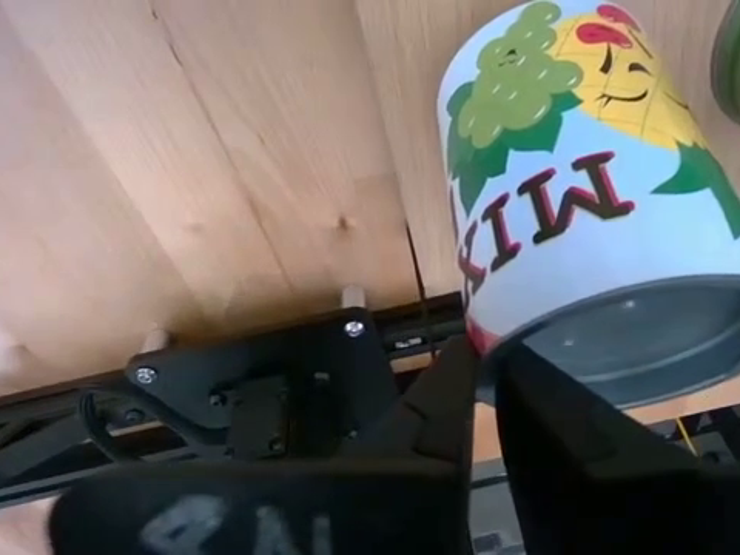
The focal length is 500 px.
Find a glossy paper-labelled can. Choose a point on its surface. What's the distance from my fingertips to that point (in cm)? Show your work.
Where the fingertips would meet: at (476, 361), depth ≈ 10.9 cm
Glossy paper-labelled can: at (622, 275), depth ≈ 8.2 cm
Forward = object depth - fingertip depth = 8.2 - 10.9 = -2.7 cm
Right of the fingertips ≈ 2.1 cm
Down from the fingertips ≈ -1.9 cm
Total distance = √(forward² + right² + down²) = √((-2.7)² + 2.1² + (-1.9)²) = 3.9 cm
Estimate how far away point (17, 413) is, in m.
0.256
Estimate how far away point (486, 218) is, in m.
0.103
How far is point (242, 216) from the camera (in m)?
0.220
